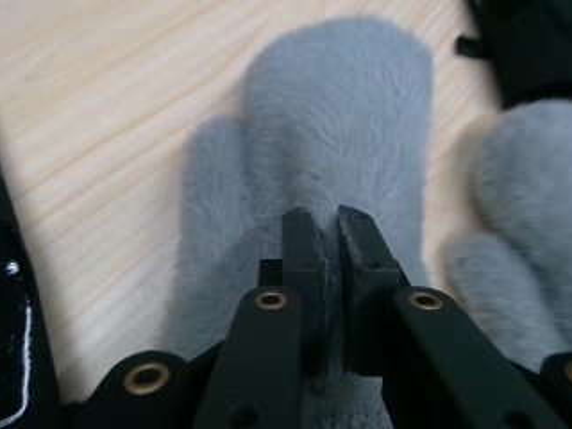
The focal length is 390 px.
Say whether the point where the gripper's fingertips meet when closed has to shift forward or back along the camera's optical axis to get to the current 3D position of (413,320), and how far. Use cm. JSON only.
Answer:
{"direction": "back", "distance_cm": 4.7}

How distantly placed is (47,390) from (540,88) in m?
0.241

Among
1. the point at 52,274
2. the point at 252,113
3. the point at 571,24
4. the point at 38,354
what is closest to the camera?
the point at 38,354

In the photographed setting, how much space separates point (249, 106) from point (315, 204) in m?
0.068

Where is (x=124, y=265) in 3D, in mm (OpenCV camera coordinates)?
(-62, 19, 148)

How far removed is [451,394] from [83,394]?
4.86 inches

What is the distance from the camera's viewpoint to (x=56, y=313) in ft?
0.451

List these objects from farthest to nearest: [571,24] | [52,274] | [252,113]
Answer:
[571,24] > [252,113] > [52,274]

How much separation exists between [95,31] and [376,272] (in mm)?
197

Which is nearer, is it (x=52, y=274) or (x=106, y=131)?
(x=52, y=274)

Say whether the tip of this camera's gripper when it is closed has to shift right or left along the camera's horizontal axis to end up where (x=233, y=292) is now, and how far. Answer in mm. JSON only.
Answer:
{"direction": "left", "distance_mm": 28}

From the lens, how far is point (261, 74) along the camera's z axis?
0.173 m

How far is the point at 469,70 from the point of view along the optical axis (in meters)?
0.220

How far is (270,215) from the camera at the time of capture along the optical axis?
0.469ft

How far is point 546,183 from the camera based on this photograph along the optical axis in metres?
0.142

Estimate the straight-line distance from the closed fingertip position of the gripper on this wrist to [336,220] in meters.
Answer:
0.010

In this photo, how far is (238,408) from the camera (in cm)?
4.9

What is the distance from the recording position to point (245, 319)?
0.222 ft

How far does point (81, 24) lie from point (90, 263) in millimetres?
131

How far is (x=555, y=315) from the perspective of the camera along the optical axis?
0.425 ft

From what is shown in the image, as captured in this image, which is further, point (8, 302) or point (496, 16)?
point (496, 16)

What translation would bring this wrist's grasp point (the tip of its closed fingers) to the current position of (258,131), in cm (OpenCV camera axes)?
(-2.2, -4.3, 5.1)

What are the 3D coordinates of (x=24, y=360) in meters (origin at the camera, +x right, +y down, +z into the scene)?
(-0.078, 0.044, 0.116)

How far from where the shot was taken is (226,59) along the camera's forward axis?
0.658 ft

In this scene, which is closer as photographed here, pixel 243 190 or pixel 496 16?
pixel 243 190

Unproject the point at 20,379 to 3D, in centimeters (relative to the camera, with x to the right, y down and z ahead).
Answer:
(-7.7, 4.8, 11.3)

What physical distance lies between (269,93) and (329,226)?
75 mm
